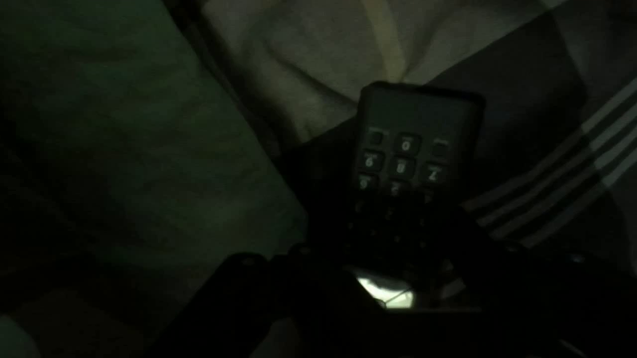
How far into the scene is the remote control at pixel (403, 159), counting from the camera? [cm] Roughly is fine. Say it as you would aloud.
Fourteen centimetres.
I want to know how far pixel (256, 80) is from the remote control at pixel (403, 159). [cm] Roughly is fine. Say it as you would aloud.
Seven centimetres.
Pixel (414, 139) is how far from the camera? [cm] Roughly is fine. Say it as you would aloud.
Fourteen centimetres.
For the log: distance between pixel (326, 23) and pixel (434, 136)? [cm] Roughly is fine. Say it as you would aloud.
Six centimetres.
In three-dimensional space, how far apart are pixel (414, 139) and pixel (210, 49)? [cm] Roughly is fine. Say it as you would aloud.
Ten centimetres.
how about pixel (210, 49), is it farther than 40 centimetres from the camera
No.
